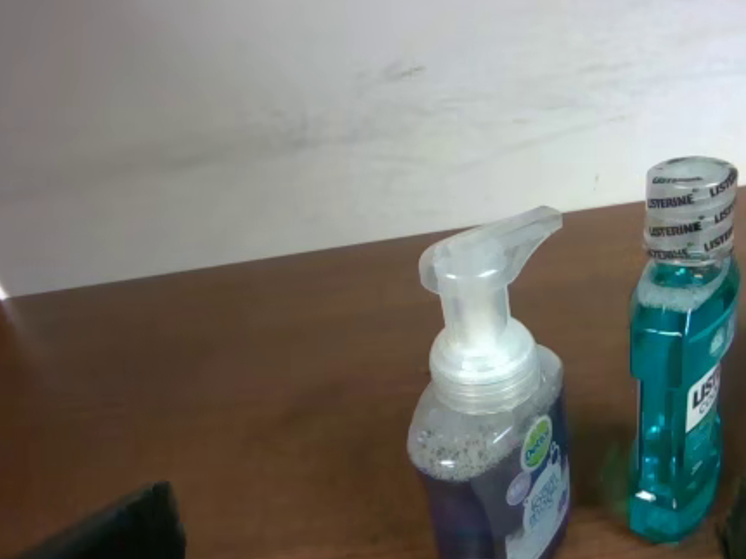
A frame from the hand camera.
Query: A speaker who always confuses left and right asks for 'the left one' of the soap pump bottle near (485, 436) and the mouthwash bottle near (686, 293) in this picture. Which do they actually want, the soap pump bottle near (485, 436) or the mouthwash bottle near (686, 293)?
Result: the mouthwash bottle
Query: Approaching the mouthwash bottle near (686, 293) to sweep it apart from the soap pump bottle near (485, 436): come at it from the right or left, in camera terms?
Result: left
